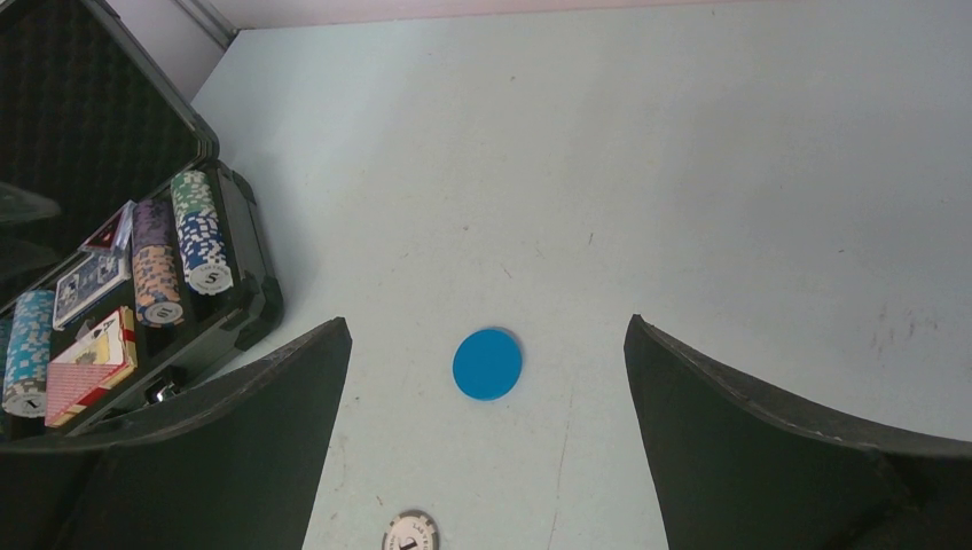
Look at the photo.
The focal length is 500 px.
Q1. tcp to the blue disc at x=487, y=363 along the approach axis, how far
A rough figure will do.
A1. The blue disc at x=487, y=363: 0.09 meters.

